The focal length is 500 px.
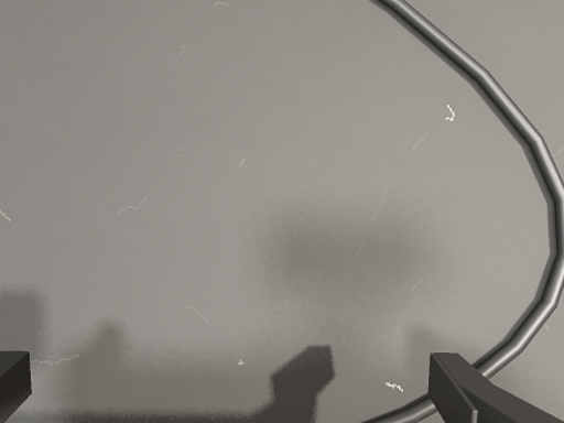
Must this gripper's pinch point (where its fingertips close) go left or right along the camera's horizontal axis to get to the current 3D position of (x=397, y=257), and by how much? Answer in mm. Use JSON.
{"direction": "right", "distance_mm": 56}

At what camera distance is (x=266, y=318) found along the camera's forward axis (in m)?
0.185

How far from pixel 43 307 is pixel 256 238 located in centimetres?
8.3

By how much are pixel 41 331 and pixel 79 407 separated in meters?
0.031

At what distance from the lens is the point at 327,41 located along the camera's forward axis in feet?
0.654

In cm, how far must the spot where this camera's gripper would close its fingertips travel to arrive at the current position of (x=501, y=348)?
10.3

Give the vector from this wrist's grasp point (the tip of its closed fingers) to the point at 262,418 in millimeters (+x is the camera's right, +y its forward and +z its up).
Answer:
(6, 51, -32)

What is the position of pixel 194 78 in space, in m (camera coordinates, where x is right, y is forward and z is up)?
(-0.034, 0.199, 0.052)

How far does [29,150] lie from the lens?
0.196m

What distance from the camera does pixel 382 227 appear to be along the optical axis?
0.619ft

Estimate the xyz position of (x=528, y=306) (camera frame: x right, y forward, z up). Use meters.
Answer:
(0.089, 0.183, -0.035)

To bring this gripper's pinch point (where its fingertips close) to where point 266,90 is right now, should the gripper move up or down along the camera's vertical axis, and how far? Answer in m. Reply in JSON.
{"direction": "up", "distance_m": 0.088}

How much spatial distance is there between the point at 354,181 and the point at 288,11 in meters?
0.073

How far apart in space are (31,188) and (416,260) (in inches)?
5.86

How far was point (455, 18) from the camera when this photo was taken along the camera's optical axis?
7.84 inches

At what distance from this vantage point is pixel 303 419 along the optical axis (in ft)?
0.591

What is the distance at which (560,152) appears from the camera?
191 mm

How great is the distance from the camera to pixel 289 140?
0.194 meters

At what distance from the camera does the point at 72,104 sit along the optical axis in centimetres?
19.8

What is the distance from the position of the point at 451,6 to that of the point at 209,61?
98 mm

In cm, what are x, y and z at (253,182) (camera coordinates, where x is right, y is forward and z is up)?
(-1.1, 19.2, 1.1)

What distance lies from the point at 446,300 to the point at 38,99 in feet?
0.573
